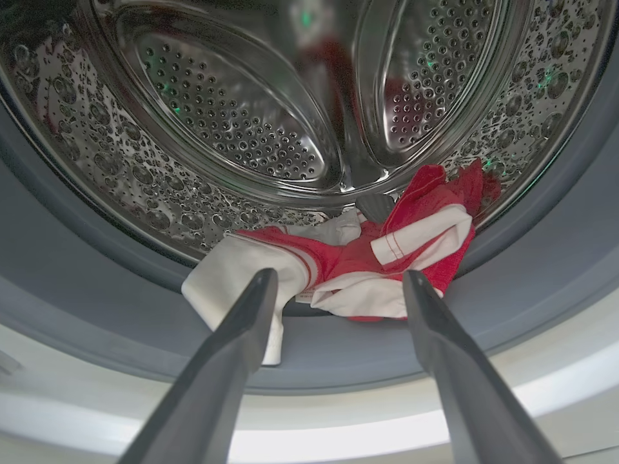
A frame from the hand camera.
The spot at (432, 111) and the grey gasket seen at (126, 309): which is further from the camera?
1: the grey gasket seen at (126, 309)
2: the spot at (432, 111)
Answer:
2
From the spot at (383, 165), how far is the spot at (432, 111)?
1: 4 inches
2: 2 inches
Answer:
1
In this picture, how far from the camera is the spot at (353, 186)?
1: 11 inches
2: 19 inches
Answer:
2
